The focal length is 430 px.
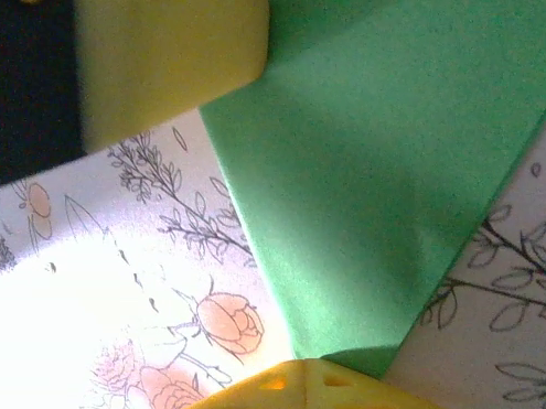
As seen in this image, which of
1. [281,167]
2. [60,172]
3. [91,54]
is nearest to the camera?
[91,54]

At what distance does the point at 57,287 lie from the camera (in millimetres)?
139

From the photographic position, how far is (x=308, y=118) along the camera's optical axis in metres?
0.077

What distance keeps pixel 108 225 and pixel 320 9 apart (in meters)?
0.079

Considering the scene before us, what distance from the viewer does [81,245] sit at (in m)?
0.127

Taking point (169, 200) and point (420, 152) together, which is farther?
point (169, 200)

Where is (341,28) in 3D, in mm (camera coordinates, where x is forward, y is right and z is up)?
(70, 11, 29)

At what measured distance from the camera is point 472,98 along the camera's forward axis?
0.063 metres

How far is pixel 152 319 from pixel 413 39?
0.308 feet

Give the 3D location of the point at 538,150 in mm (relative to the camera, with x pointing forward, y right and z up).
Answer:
(60, 39, 8)

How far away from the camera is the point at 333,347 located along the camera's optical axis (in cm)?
8.7

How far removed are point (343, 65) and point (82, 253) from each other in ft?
0.312

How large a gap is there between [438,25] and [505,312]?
0.153ft

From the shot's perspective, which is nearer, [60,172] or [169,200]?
[169,200]

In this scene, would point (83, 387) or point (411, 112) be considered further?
point (83, 387)

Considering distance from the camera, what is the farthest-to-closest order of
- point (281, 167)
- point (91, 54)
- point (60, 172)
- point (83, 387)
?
1. point (83, 387)
2. point (60, 172)
3. point (281, 167)
4. point (91, 54)

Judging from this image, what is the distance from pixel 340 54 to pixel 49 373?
0.501 ft

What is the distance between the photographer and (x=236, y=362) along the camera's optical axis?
10.5cm

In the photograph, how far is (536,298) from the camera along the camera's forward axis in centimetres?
6.5

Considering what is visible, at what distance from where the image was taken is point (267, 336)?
97 millimetres

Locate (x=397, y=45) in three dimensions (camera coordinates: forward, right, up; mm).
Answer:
(66, 19, 25)

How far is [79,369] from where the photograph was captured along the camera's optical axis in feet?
0.477
